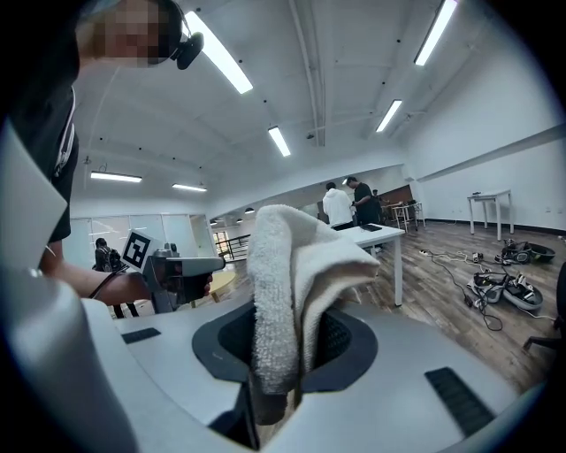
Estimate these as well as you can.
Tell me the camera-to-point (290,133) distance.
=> roughly 344 centimetres
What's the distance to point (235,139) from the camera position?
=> roughly 324 centimetres
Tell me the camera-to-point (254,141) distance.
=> roughly 353 centimetres
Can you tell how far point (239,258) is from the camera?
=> roughly 553 centimetres
